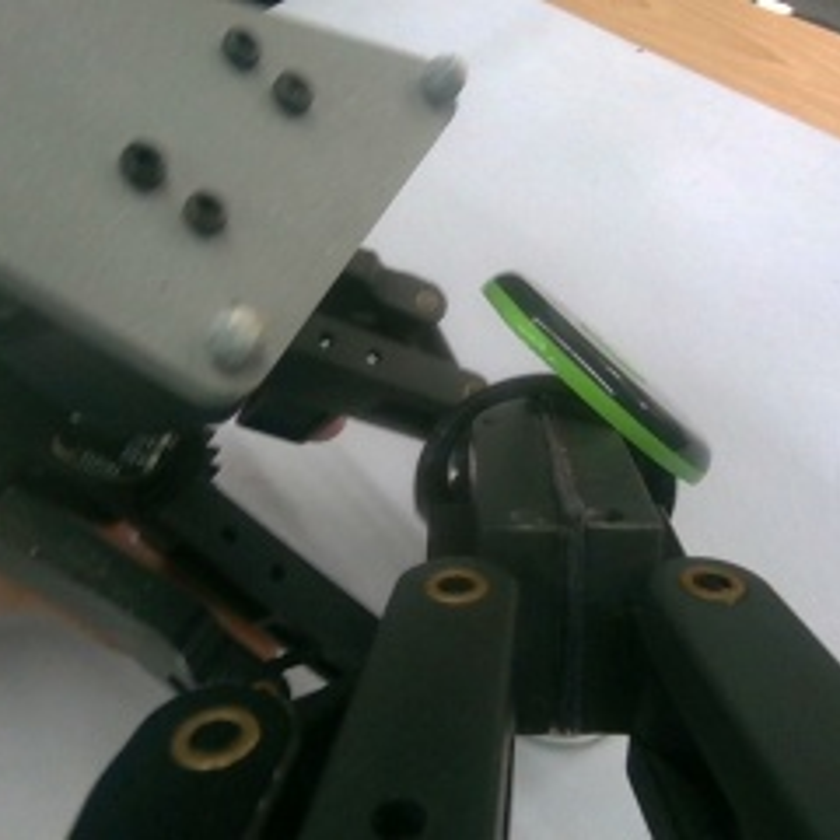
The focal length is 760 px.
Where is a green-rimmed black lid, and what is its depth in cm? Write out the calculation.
Pixel: (558, 341)
Edge pixels: (498, 279), (703, 475)
Apparent size = sqrt((703 - 498)**2 + (475 - 279)**2) = 284 px
Actual size ~ 4.6 cm
Depth = focal length * actual size / apparent size = 760 * 4.6 / 284 = 12.3 cm
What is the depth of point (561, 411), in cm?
12.8
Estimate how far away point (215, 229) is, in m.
0.06
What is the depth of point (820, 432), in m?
0.23
